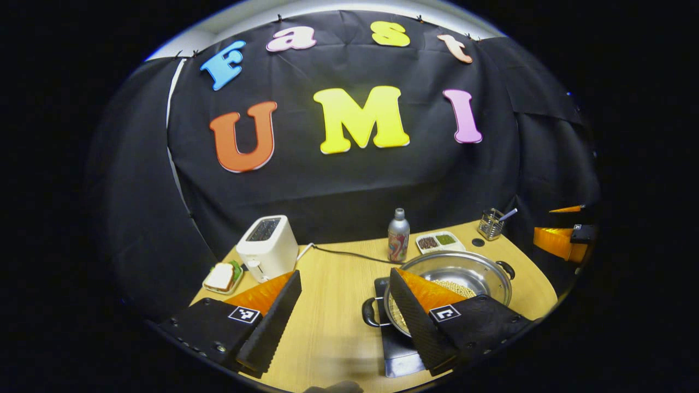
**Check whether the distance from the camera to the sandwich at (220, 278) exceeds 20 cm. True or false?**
True.

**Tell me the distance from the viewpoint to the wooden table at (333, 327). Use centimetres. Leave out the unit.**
28.5

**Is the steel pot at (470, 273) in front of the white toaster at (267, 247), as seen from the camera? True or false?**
True.

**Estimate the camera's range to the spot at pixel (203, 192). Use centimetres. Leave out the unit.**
59.2

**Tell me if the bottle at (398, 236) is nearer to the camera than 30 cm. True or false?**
False.

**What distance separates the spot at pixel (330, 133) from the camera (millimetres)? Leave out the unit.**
563

